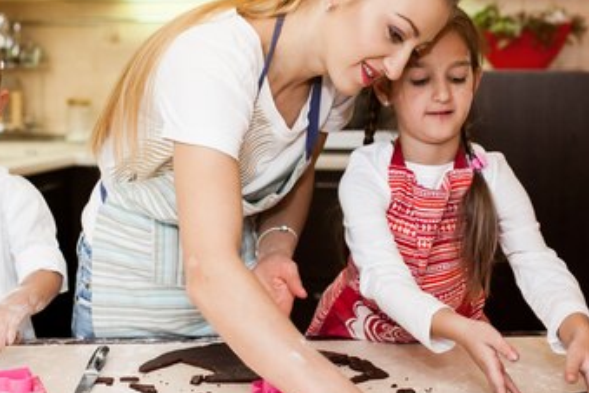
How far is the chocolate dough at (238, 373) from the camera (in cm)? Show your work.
Opposite edges: (138, 371), (385, 371)
Actual size ≈ 31.3 cm
Size in pixels = 385 - 138 = 247 px
Focal length ≈ 1020 px
Distance = focal length * actual size / size in pixels = 1020 * 31.3 / 247 = 129.3 cm
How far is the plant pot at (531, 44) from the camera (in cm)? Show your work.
Opposite edges: (484, 52), (567, 42)
Actual size ≈ 27.3 cm
Size in pixels = sqrt((567 - 484)^2 + (52 - 42)^2) = 84 px
Distance = focal length * actual size / size in pixels = 1020 * 27.3 / 84 = 331.5 cm
